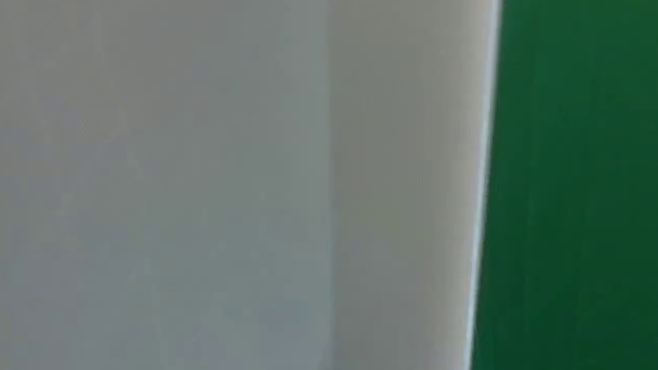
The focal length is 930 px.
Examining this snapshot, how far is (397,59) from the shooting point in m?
0.12

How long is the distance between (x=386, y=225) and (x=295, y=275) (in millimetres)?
20

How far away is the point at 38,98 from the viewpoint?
0.491 feet

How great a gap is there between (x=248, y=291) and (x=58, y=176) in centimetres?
3.6

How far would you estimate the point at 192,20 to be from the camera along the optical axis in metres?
0.13

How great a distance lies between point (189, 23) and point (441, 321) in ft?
0.19

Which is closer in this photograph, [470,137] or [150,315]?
[470,137]

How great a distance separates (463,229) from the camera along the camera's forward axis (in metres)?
0.13

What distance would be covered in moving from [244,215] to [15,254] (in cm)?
5.0

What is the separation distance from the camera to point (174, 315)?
16.4 cm

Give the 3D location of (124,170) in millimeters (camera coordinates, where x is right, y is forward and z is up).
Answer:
(-33, 151, 2)

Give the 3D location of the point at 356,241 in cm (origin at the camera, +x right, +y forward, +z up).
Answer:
(0.4, 14.1, -0.9)

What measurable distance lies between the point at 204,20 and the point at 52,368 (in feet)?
0.29

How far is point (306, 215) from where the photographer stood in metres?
0.14

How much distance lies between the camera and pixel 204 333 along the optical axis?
0.16 meters

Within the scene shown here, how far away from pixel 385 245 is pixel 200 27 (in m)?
0.04

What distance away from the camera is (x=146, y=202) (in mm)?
152

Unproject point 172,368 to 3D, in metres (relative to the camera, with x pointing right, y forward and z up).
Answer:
(-0.029, 0.171, -0.034)

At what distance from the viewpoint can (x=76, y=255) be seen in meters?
0.17
